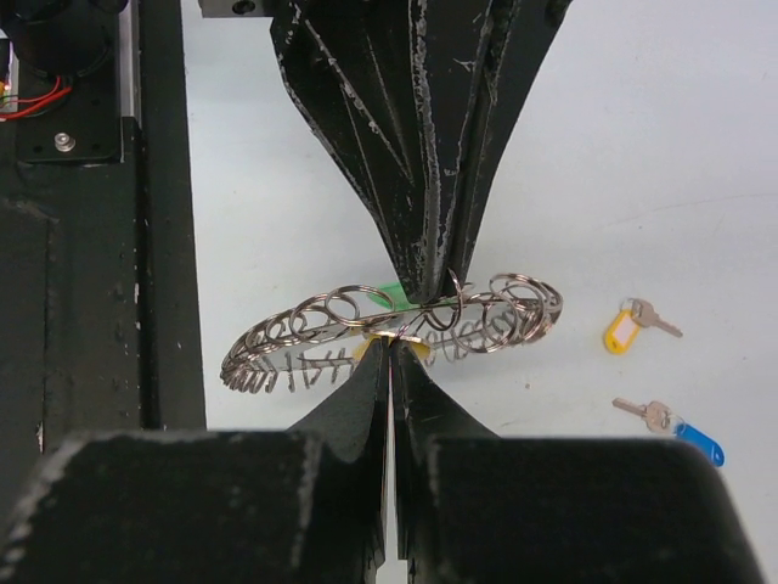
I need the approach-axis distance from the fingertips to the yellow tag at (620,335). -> Around 0.149 m.
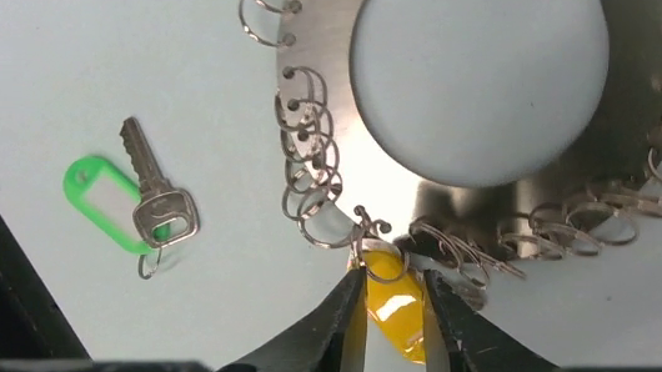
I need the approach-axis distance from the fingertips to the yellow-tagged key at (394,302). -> Around 0.009 m.
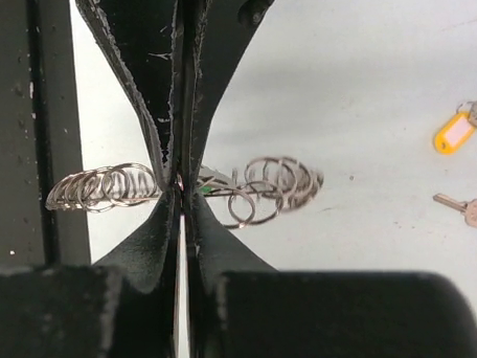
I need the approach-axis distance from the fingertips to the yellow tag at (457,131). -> Around 0.162 m.
